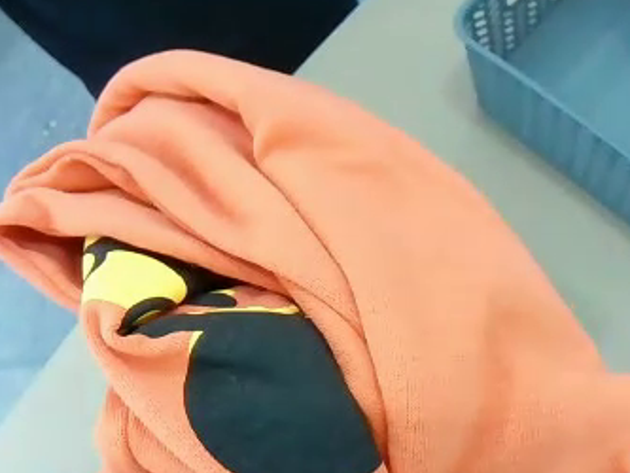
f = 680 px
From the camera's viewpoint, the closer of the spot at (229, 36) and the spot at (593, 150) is the spot at (593, 150).
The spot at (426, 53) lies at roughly 60.6 centimetres from the camera.
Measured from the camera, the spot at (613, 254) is 52.2 centimetres away.
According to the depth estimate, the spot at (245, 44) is 65.0 centimetres from the camera.
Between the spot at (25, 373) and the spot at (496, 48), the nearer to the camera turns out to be the spot at (496, 48).
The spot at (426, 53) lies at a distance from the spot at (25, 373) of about 141.8 centimetres.
